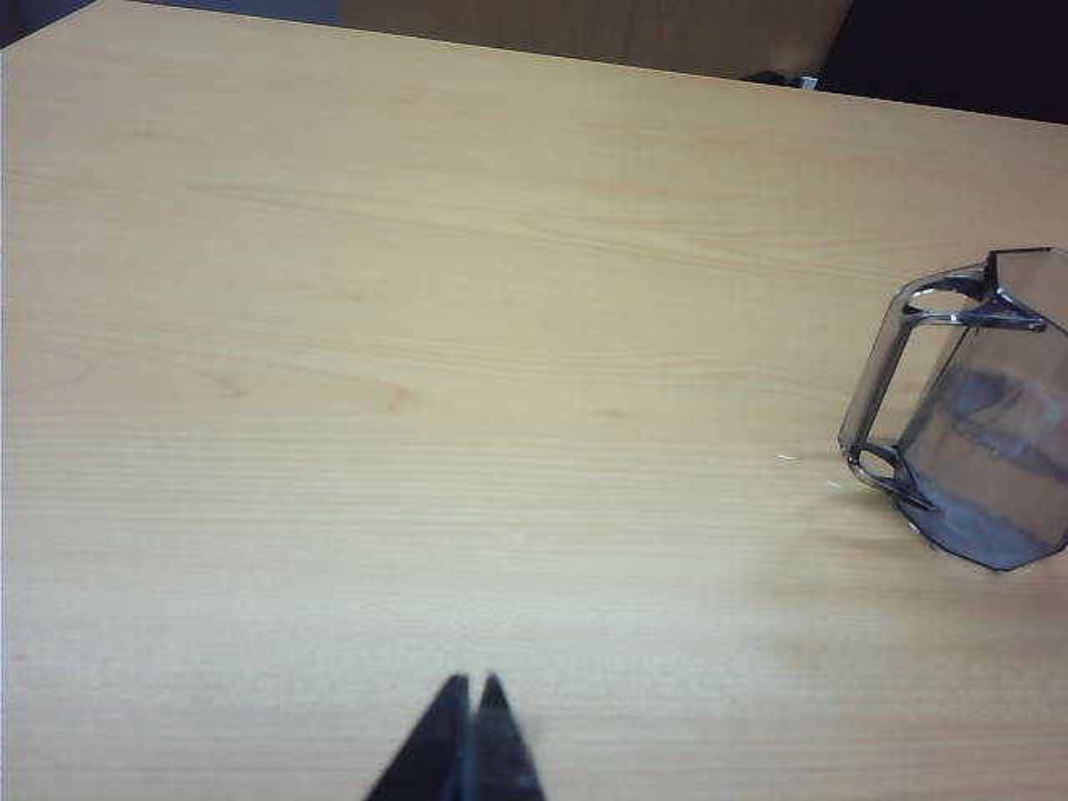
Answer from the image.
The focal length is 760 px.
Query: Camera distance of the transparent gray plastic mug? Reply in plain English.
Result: The scene depth at the transparent gray plastic mug is 272 millimetres.
